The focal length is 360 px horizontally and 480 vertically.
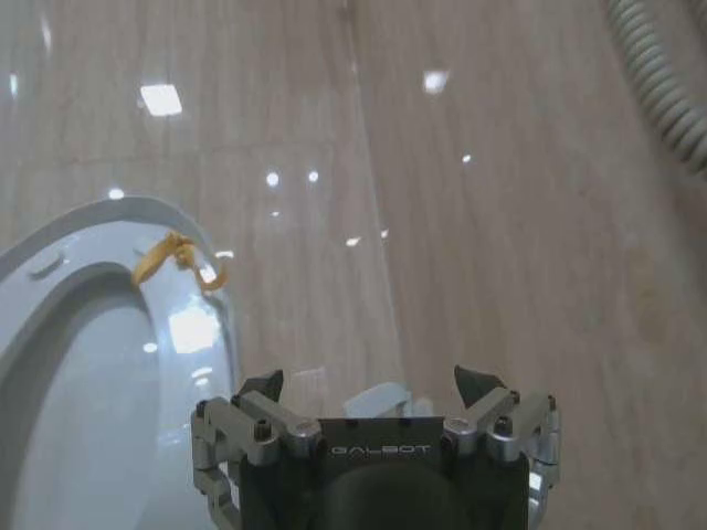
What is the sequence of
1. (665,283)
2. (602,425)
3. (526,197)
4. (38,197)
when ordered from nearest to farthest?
(665,283) → (602,425) → (526,197) → (38,197)

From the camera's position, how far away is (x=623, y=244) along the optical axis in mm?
245

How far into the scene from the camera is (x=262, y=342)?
2.514ft

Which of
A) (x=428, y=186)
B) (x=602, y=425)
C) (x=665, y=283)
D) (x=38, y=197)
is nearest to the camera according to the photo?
(x=665, y=283)

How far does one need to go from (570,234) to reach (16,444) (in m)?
0.604

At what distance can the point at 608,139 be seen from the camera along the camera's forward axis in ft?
0.823

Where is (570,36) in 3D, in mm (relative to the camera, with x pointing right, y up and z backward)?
(166, 136, -277)

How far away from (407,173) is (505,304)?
1.071 feet

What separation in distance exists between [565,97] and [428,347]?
0.398 metres

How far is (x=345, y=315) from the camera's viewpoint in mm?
803

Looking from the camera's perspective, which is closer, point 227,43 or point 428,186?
point 428,186

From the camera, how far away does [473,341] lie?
46.7 cm

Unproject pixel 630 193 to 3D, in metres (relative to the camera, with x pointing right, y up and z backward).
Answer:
(0.182, 0.038, -0.238)

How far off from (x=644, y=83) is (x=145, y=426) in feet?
1.729

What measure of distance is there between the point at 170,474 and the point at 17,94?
895mm

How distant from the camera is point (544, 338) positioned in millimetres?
332

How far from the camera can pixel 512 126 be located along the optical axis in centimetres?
35.5

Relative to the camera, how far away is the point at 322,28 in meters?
0.992

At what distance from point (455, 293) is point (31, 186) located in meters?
0.923

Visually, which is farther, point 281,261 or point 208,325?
point 281,261

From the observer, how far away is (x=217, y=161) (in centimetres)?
85.7

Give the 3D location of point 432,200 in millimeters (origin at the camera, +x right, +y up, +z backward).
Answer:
(117, 82, -561)

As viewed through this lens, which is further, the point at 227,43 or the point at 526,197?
the point at 227,43
